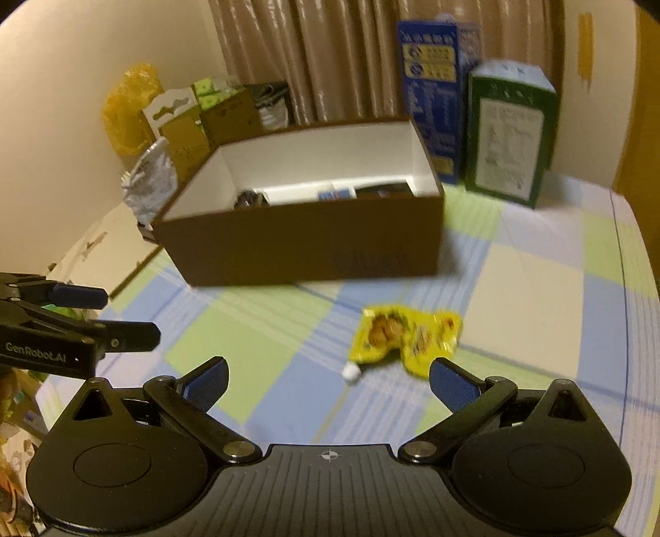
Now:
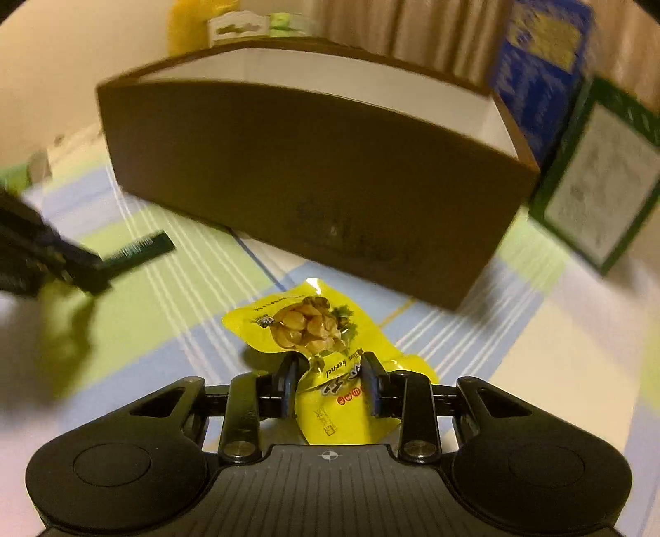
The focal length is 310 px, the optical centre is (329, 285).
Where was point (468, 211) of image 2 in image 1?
[419, 225]
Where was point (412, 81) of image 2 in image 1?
[352, 132]
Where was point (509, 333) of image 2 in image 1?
[473, 273]
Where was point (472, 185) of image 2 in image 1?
[416, 214]
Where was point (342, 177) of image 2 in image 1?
[352, 234]
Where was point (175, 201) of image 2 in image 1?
[246, 279]
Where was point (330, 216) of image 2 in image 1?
[351, 254]
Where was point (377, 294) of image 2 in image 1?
[391, 284]
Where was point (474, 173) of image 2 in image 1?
[414, 208]
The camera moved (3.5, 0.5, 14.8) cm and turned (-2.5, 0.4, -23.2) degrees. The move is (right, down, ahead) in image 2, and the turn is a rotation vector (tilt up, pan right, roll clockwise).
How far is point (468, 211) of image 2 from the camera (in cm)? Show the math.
Same point in image 1: (419, 225)
Lens distortion: too large to triangulate
Depth ≈ 14.0 cm
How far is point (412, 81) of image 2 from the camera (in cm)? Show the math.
Same point in image 1: (352, 132)
Lens distortion: too large to triangulate
Depth ≈ 28.8 cm
